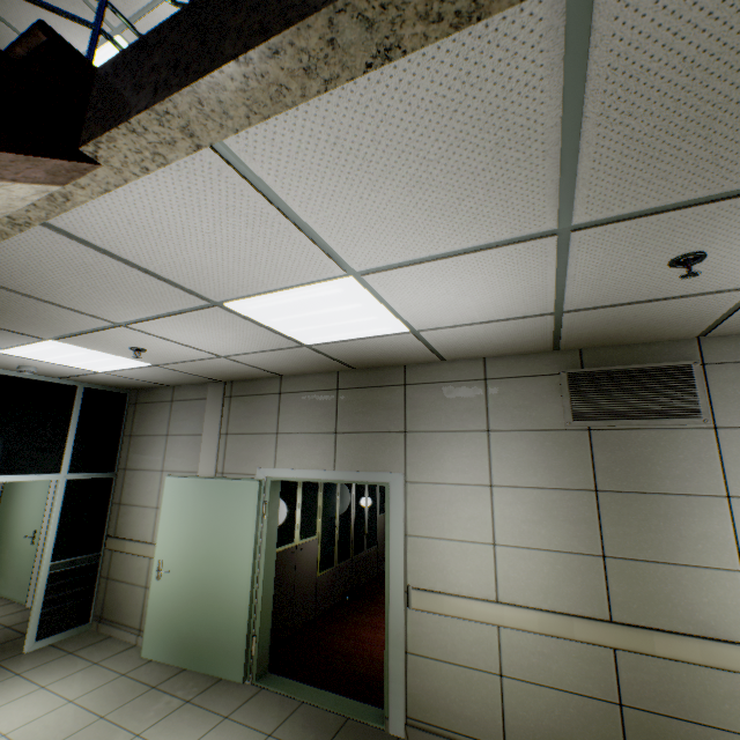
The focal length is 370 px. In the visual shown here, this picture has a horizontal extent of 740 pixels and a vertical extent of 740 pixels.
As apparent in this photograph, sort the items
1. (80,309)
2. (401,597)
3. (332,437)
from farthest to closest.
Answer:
(332,437), (401,597), (80,309)

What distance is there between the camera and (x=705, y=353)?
287 centimetres

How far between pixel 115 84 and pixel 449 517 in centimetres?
353

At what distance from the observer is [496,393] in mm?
3471

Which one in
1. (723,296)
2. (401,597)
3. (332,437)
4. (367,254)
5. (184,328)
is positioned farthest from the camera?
(332,437)

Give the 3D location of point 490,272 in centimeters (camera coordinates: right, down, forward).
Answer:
(63, -51, 193)

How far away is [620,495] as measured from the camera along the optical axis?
2912 millimetres

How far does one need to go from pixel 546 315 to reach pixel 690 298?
0.78 meters

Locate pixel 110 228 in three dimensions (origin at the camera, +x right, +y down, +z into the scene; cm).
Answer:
(-112, -61, 160)

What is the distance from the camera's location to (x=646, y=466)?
9.45 ft

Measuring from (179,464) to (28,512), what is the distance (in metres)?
3.61

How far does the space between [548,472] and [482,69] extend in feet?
9.92

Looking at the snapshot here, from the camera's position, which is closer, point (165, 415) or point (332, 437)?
point (332, 437)

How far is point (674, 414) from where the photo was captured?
2.85m

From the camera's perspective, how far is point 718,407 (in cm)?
277

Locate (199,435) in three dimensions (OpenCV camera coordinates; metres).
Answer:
(-2.29, 0.88, 4.98)

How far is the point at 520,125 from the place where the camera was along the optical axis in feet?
3.53

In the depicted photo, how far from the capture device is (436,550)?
3.40 m

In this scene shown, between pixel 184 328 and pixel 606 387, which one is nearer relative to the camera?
pixel 184 328

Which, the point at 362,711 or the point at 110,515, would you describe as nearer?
the point at 362,711

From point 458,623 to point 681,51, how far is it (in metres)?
3.76

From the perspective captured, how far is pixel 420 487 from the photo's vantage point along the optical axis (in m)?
3.59

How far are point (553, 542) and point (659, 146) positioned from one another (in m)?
2.90
